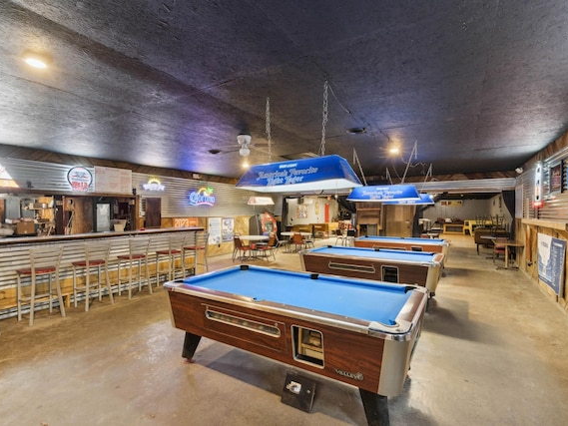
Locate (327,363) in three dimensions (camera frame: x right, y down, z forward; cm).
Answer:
(31, 106, 200)

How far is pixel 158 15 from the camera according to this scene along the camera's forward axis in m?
1.81

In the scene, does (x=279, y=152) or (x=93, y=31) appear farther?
(x=279, y=152)

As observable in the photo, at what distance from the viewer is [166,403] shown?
234 cm

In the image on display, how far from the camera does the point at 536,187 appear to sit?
583cm

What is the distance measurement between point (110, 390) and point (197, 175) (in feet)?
24.6

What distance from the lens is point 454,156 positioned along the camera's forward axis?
657cm

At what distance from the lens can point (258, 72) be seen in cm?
257

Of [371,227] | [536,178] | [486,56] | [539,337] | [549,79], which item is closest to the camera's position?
[486,56]

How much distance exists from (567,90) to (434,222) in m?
18.0

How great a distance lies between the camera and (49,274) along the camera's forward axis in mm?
4353

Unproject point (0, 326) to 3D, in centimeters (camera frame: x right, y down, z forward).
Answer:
(-394, 158, 393)

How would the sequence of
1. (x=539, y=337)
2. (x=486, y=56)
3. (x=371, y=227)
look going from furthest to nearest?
(x=371, y=227) → (x=539, y=337) → (x=486, y=56)

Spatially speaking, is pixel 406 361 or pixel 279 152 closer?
pixel 406 361

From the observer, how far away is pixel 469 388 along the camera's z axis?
2528 mm

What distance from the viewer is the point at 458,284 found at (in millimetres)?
6151

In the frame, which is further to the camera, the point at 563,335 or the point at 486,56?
the point at 563,335

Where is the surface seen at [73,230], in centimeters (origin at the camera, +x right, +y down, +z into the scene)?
(-515, 44, 692)

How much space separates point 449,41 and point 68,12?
2.59 meters

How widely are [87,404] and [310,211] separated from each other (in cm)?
1552

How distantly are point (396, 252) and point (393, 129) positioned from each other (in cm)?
226

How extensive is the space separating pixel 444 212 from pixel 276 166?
20.0 meters

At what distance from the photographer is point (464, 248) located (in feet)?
38.3
